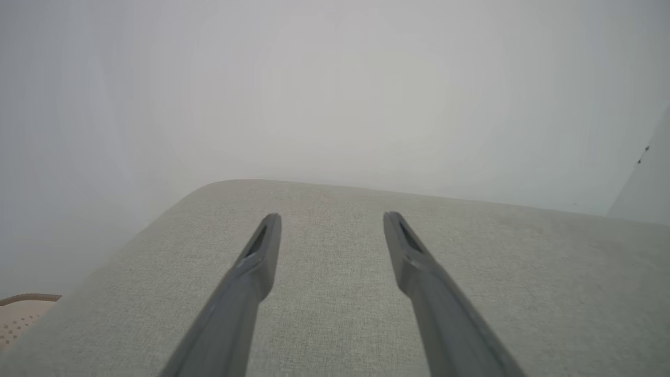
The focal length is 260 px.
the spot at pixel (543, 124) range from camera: 0.58 m.
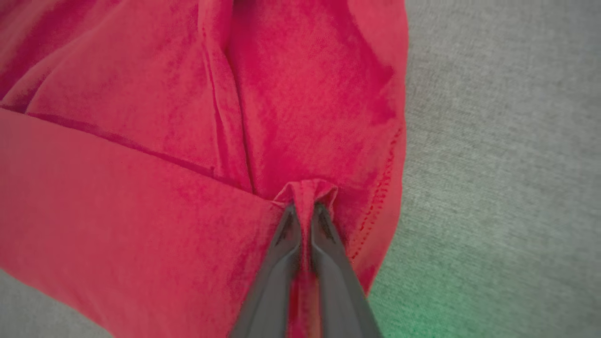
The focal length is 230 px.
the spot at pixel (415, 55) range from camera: 0.11 m.
